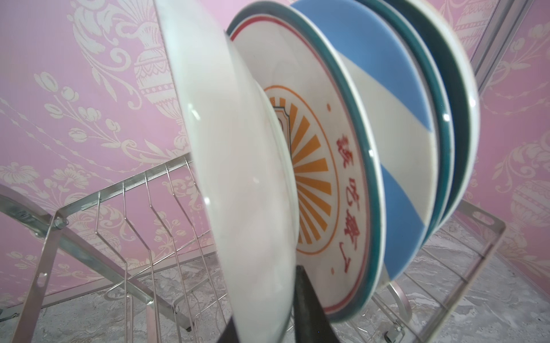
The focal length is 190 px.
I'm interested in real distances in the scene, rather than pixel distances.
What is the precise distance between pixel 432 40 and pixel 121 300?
0.653 meters

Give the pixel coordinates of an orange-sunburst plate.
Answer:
(321, 184)

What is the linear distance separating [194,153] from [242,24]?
0.338 feet

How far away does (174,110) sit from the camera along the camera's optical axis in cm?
32.1

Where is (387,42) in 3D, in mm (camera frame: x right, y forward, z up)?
(45, 79, 48)

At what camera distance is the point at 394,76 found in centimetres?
7.8

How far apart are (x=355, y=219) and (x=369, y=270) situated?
0.067ft

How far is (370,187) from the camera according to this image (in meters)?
0.069

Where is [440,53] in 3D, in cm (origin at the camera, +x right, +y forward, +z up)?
(7.0, 8.3, 4.6)

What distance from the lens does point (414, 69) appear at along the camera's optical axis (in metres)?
0.076

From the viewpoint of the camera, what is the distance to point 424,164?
0.249 ft

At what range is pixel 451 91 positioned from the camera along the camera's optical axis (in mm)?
81

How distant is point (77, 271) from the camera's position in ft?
1.548

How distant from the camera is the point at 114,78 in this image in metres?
0.277

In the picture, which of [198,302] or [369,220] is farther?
[198,302]

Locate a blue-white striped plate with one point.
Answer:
(396, 148)

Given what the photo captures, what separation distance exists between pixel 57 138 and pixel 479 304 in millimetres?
784

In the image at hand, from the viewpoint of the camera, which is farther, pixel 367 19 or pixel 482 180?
pixel 482 180

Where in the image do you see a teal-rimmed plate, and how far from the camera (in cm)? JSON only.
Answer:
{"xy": [443, 166], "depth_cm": 7.7}

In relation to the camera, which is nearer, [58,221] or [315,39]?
[315,39]
